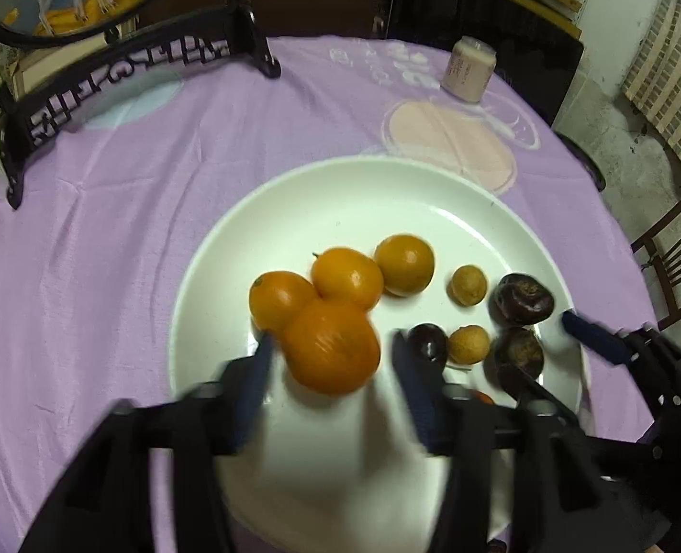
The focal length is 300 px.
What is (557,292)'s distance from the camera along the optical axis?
0.573ft

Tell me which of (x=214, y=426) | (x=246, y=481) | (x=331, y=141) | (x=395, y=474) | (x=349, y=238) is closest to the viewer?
(x=214, y=426)

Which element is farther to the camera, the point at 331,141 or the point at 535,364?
the point at 331,141

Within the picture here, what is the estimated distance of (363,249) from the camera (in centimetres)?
19.4

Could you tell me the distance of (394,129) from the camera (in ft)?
0.900

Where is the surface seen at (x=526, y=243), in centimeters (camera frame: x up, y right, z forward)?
(2.3, 14.2, 19.1)

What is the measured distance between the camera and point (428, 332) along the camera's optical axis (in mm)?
148

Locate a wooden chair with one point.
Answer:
(680, 268)

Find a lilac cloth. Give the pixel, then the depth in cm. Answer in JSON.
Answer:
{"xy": [149, 224], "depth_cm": 18.3}

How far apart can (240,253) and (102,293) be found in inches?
4.40

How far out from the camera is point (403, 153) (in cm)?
25.7

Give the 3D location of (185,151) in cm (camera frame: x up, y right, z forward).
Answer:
(11.1, -13.9, 22.1)

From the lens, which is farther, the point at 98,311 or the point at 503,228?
the point at 503,228

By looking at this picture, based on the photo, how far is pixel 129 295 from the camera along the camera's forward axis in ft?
0.517

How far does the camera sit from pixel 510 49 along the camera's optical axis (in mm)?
992

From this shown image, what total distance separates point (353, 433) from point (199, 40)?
1.463ft

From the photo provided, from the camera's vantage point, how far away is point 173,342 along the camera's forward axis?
0.121 meters

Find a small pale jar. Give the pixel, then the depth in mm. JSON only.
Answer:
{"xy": [469, 71], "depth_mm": 297}

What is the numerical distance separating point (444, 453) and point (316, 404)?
90 mm

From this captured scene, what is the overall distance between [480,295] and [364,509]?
14.4cm
